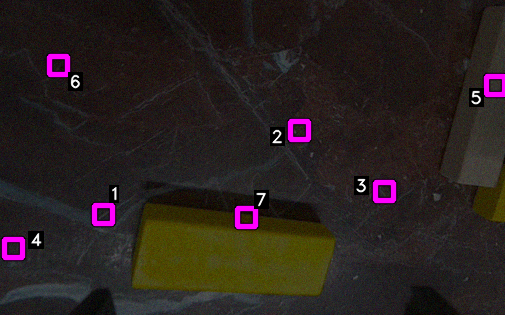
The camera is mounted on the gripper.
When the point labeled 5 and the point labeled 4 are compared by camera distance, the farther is the point labeled 5.
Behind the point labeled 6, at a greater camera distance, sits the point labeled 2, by 4 centimetres.
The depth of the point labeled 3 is 20 centimetres.
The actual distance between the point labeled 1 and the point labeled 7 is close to 6 centimetres.
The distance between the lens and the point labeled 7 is 17 centimetres.
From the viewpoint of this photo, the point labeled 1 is 16 centimetres away.
